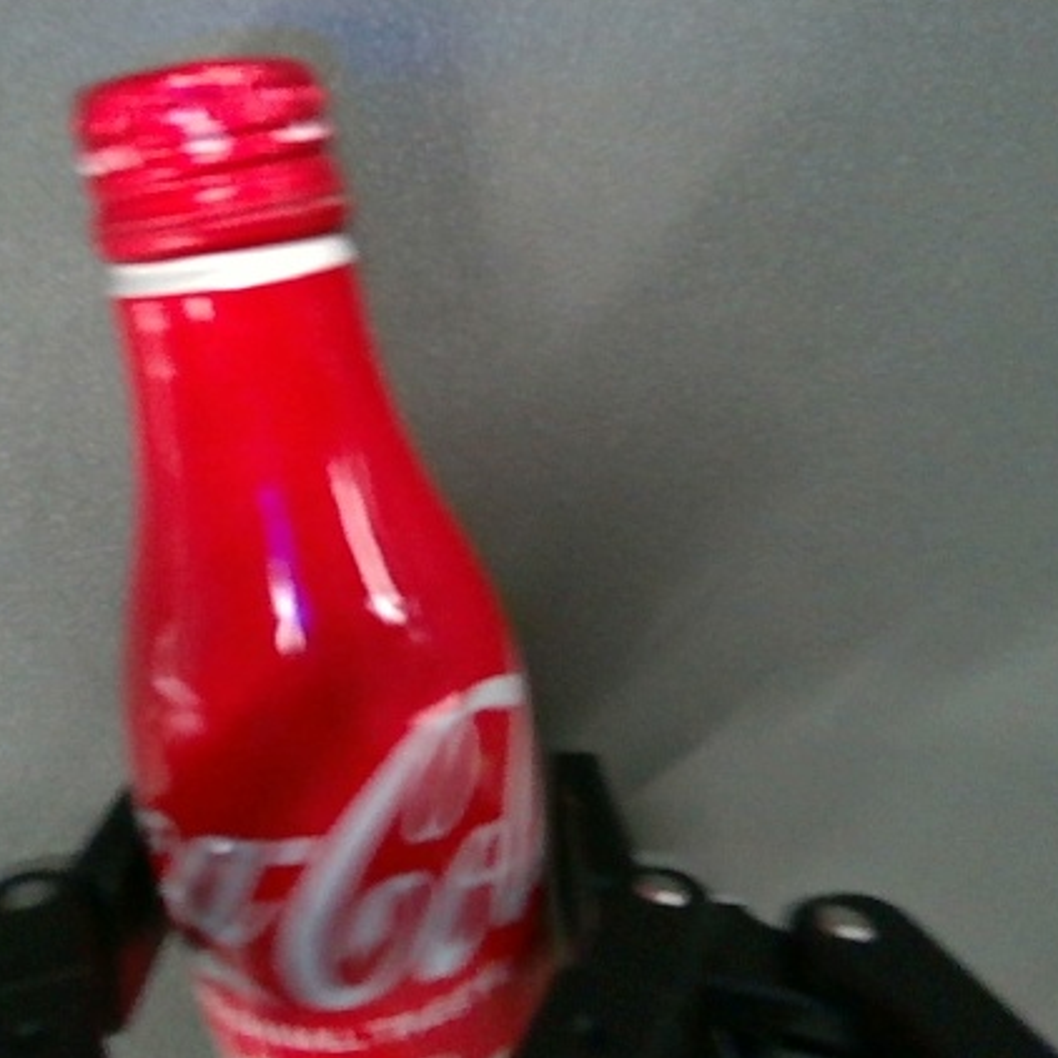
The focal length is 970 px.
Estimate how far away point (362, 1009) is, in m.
0.108
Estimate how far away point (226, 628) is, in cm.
10.3
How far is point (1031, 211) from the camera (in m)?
0.135
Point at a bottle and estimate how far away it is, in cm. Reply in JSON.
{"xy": [329, 725], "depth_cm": 10.2}
